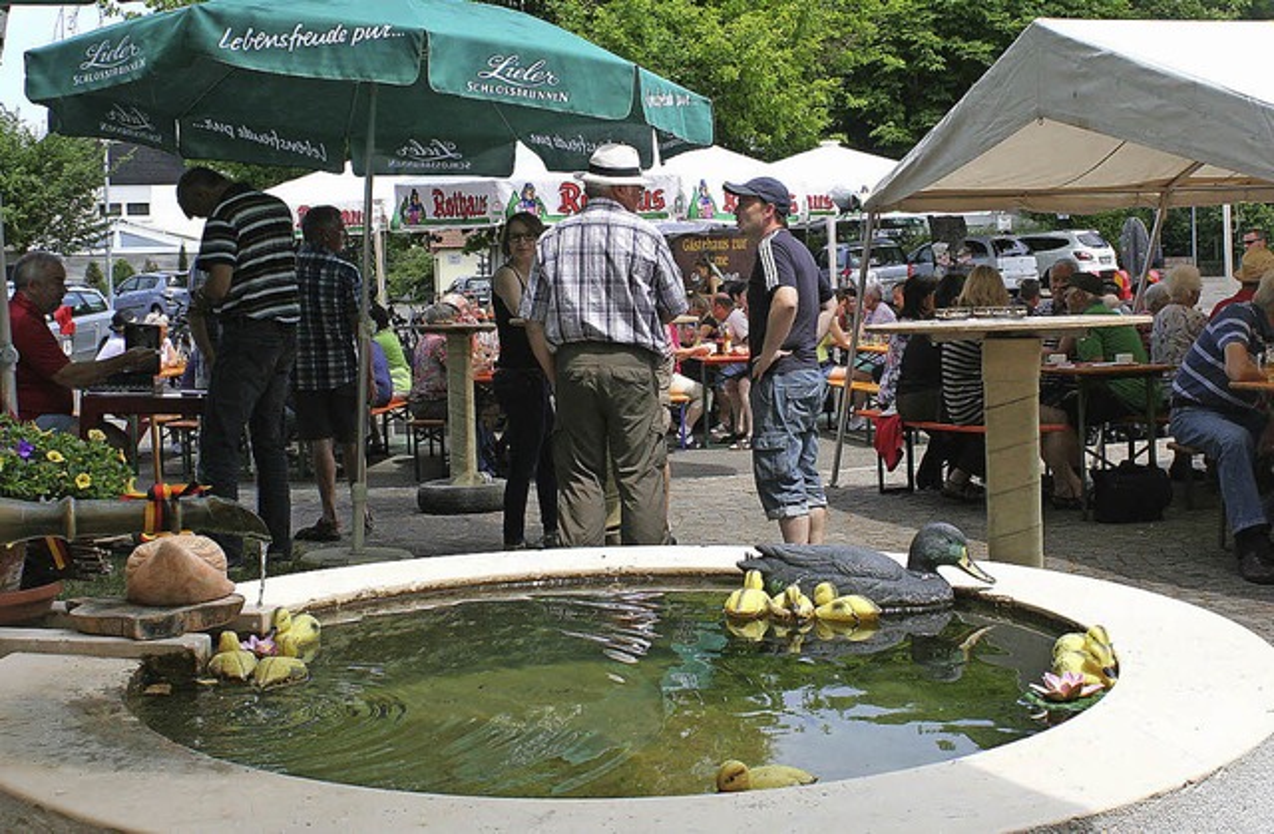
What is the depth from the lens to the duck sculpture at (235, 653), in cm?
433.6
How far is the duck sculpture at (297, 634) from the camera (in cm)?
469.1
